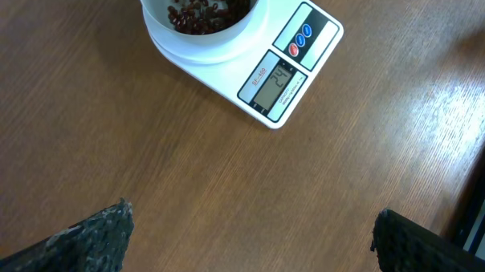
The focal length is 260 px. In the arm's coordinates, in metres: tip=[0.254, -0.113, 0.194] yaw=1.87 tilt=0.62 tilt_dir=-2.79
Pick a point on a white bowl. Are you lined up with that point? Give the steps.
White bowl: at (159, 1)
Where the gripper would land, going straight down: (262, 188)
Gap right in the image ≈ -0.109 m
Gap up in the image ≈ 0.194 m
Image right, in the arm's axes = (cos(yaw), sin(yaw)) = (cos(1.87), sin(1.87)) = (-0.295, 0.956)
Image up, in the arm's axes = (-sin(yaw), cos(yaw)) = (-0.956, -0.295)
Move = gap right * image right + gap up * image up = -0.109 * (-0.295, 0.956) + 0.194 * (-0.956, -0.295) = (-0.153, -0.161) m
Target = tip + move = (0.254, -0.113) + (-0.153, -0.161) = (0.101, -0.274) m
Length of the move = sqrt((-0.153)^2 + (-0.161)^2) = 0.222 m
Lined up (within 0.02 m)? 0.222 >= 0.02, so no
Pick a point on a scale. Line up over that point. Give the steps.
Scale: at (259, 67)
Where the gripper would land, going straight down: (262, 188)
Gap right in the image ≈ -0.004 m
Gap up in the image ≈ 0.136 m
Image right, in the arm's axes = (cos(yaw), sin(yaw)) = (cos(1.87), sin(1.87)) = (-0.295, 0.956)
Image up, in the arm's axes = (-sin(yaw), cos(yaw)) = (-0.956, -0.295)
Move = gap right * image right + gap up * image up = -0.004 * (-0.295, 0.956) + 0.136 * (-0.956, -0.295) = (-0.129, -0.044) m
Target = tip + move = (0.254, -0.113) + (-0.129, -0.044) = (0.125, -0.157) m
Length of the move = sqrt((-0.129)^2 + (-0.044)^2) = 0.136 m
Lined up already (within 0.02 m)? 0.136 >= 0.02, so no
